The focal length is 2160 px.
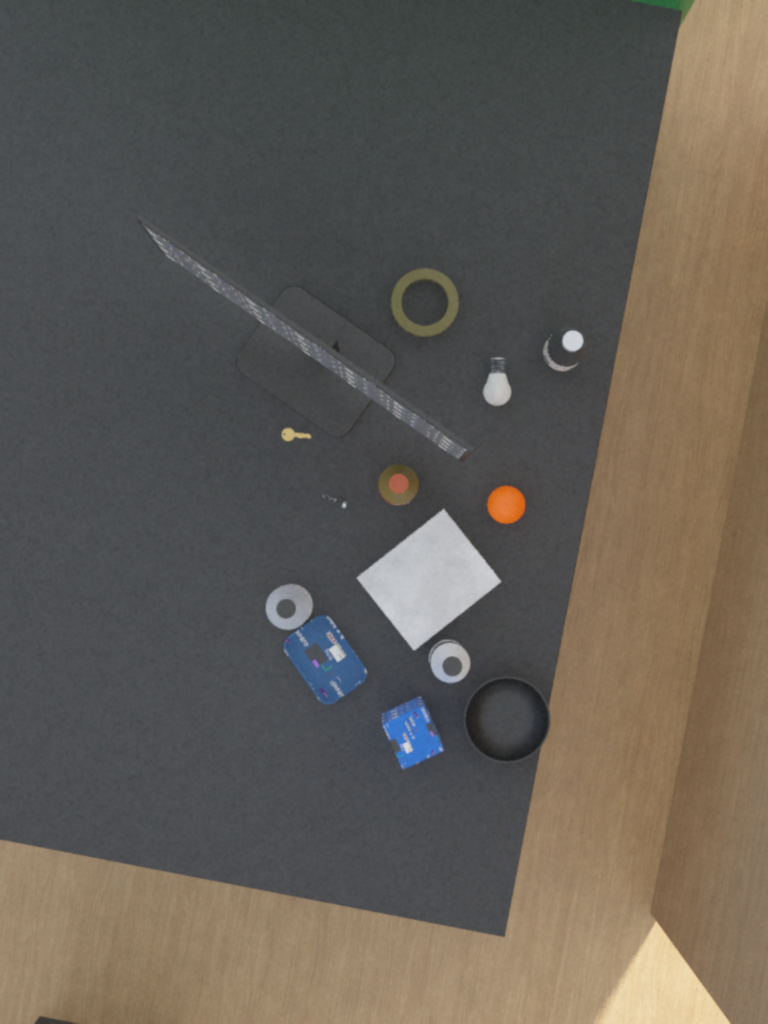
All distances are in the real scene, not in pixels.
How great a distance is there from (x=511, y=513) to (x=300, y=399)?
386 millimetres

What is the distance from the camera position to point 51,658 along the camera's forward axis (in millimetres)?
3469

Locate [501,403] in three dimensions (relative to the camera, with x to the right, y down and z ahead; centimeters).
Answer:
(18.8, -17.3, 344.5)

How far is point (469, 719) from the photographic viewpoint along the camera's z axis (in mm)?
3447

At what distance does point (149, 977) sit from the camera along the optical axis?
410.4 cm

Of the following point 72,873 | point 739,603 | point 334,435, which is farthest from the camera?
point 72,873

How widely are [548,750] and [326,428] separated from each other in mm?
964

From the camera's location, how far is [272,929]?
4.106m

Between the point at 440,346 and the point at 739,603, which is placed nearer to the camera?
the point at 440,346

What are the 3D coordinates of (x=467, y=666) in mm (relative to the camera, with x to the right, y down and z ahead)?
(129, 238, 3320)

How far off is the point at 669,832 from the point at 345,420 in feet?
3.705

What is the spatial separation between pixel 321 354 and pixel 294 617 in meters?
0.427

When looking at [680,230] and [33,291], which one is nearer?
[33,291]

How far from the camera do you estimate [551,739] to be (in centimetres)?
411.1

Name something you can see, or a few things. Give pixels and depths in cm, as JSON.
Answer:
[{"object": "bottle", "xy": [564, 349], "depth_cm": 327.4}]

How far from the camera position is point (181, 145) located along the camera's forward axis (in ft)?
11.421

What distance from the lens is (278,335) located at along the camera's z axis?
3467mm

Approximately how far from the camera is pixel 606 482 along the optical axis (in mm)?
4119
